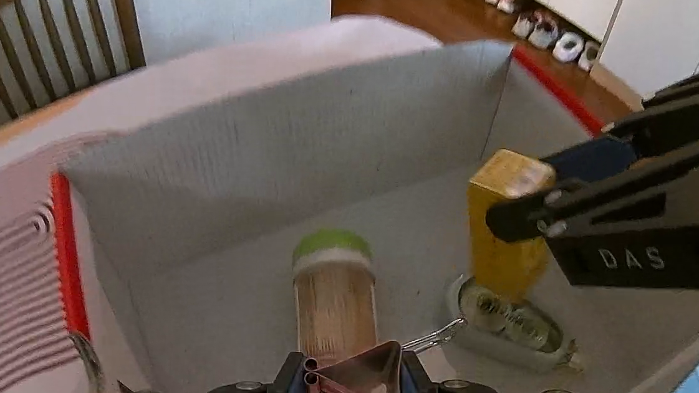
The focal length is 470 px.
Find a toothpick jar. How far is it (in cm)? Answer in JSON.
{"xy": [335, 292], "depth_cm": 23.9}
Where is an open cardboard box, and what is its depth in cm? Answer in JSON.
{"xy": [294, 149], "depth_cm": 26.4}
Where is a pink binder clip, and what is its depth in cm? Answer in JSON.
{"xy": [364, 383], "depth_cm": 13.9}
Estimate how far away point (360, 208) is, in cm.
32.1
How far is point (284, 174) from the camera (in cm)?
27.4
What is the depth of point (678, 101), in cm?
14.2
